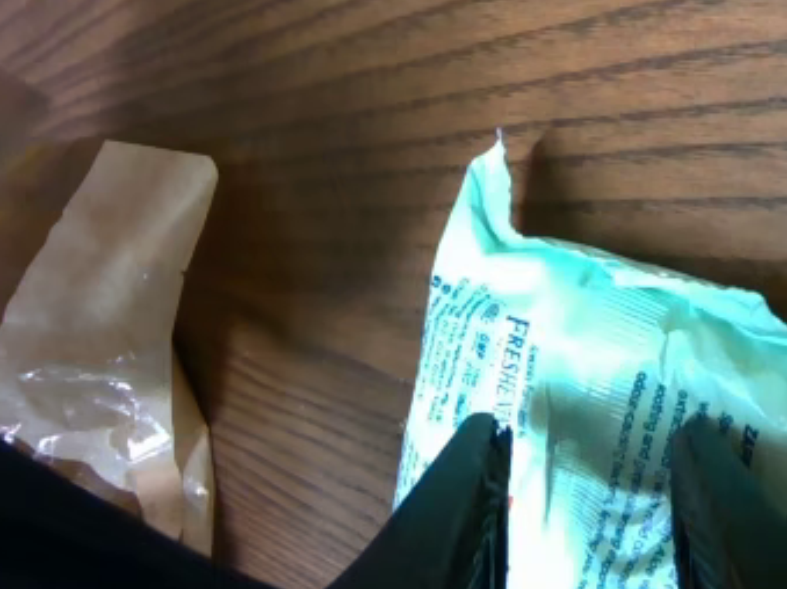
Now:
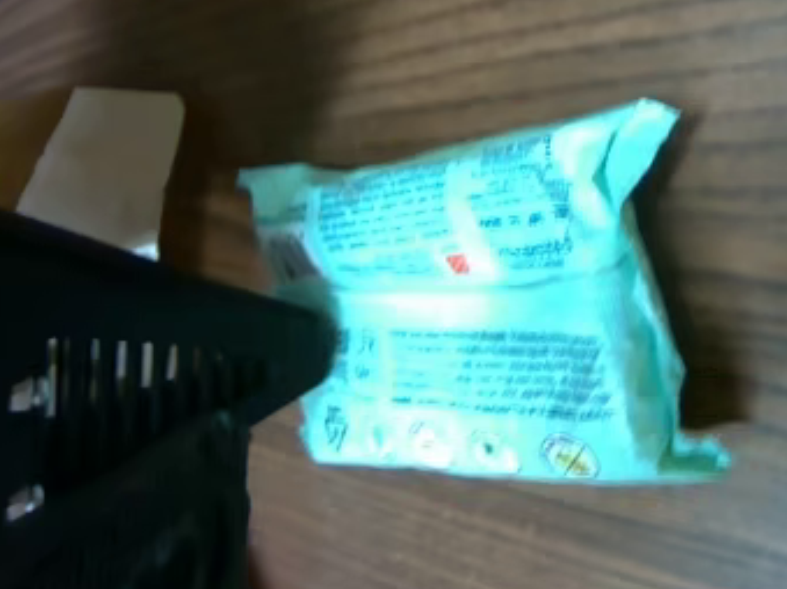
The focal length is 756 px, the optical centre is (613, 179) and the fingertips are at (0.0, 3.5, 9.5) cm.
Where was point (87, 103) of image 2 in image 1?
[114, 160]
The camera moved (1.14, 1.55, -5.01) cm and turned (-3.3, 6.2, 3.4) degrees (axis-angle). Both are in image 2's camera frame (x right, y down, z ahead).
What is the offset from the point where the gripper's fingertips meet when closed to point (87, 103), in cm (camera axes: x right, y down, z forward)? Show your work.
Same point in image 1: (114, 160)
Lens distortion: small
Without the rotation = (114, 160) rotated by (3.3, -6.2, -3.4) degrees = (-16, 148)
Shift in x = -16 − 87 = -103 px
Pixels from centre = -16 − 613 = -629 px
Depth = (focal length × move right − pixels from centre × move ahead) / shift = (756 × 1.14 − (-629) × (-5.01)) / (-103) = (861.84 − 3151.29) / (-103) = -2289.45 / (-103) = 22.2 cm
Right of the camera ≈ -15.7 cm
Down from the camera ≈ -2.3 cm
From the fingertips = (right, down, depth) − fingertips = (-15.7, -2.3, 22.2) − (0.0, 3.5, 9.5) = (-15.7, -5.8, 12.7) cm
Between the fingers? no
